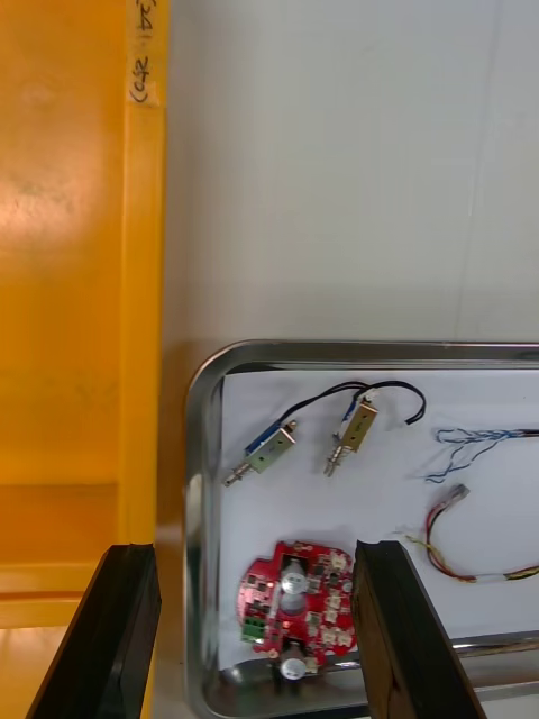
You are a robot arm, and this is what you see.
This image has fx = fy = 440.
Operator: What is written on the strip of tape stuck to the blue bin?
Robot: The bin is orange-yellow, not blue; the tape has handwriting on it.
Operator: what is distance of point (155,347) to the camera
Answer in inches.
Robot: Looks like 7.5 inches.
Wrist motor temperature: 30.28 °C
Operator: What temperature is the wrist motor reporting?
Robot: 30.28 °C
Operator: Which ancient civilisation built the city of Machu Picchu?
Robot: The Inca
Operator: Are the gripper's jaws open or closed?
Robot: They are open.
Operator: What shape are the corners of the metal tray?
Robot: The tray's corners are rounded.
